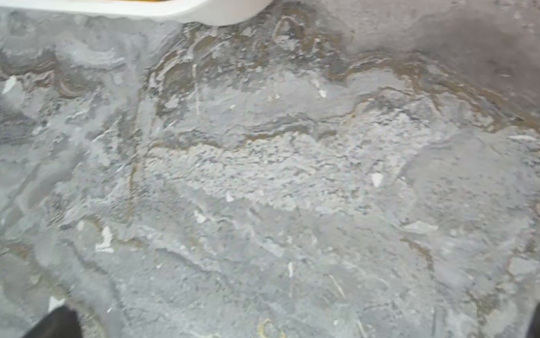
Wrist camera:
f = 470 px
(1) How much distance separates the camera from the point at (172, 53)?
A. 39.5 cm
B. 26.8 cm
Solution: B
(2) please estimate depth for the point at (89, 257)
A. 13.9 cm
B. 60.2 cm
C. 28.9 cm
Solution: C
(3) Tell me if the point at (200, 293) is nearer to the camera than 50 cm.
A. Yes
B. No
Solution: A
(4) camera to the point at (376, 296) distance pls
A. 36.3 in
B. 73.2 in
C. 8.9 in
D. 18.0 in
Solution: C
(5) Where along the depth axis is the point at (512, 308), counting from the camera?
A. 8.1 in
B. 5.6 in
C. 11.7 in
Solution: A
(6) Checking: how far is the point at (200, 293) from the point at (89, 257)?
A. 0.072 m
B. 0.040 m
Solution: A
